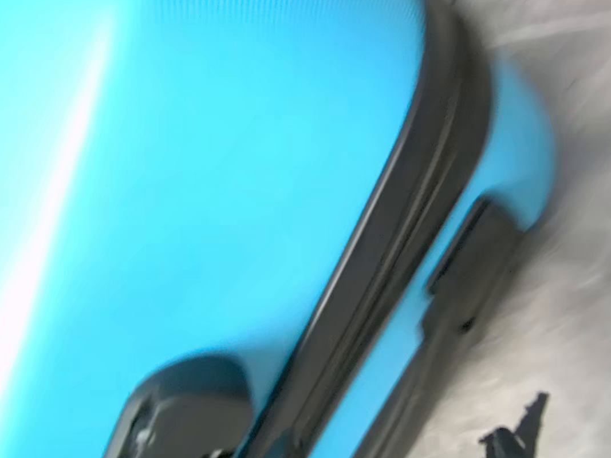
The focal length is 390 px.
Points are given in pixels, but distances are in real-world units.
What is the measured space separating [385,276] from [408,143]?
0.039 m

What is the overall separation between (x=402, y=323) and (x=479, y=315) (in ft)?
0.128

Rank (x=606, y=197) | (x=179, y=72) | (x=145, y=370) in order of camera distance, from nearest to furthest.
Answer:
(x=179, y=72) → (x=145, y=370) → (x=606, y=197)

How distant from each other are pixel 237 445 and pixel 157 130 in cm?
8.3

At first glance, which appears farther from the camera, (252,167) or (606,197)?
(606,197)

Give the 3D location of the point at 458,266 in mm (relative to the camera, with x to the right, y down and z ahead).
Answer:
(56, 13, 131)

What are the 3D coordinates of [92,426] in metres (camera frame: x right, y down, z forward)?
(-0.054, 0.048, 0.115)

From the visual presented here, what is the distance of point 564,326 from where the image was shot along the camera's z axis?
0.158 metres

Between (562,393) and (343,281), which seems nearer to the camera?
(343,281)

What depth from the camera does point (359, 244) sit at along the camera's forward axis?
0.369ft

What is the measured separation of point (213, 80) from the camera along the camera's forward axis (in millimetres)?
92

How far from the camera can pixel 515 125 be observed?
0.404 feet

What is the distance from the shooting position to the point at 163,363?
0.373 ft

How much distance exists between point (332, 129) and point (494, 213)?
69mm

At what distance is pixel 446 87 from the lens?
103 mm

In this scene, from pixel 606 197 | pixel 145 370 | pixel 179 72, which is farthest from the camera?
pixel 606 197

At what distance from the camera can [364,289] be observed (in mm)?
118

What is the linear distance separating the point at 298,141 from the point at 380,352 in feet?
0.261

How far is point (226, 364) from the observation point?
0.381 ft

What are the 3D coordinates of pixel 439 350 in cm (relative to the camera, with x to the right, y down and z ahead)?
(5.4, 4.6, 14.6)

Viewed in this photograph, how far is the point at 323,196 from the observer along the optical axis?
10.7cm

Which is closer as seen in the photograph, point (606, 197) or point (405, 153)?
point (405, 153)

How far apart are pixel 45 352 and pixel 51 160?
0.140 feet
